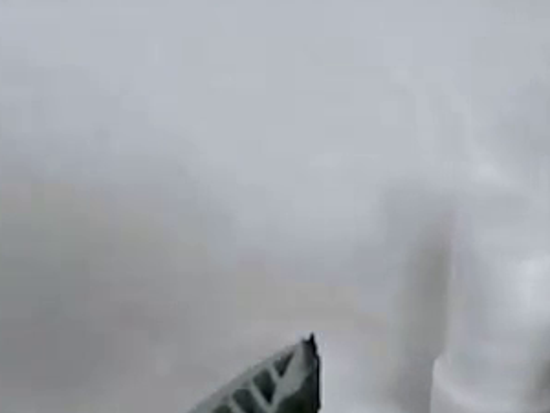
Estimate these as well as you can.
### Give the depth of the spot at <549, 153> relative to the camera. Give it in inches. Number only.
4.8

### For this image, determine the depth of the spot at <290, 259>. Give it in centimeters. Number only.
13.4

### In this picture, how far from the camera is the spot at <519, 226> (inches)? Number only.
5.0

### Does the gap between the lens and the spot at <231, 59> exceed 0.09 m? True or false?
true

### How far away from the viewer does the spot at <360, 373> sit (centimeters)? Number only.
14.0

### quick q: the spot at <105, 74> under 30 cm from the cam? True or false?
true

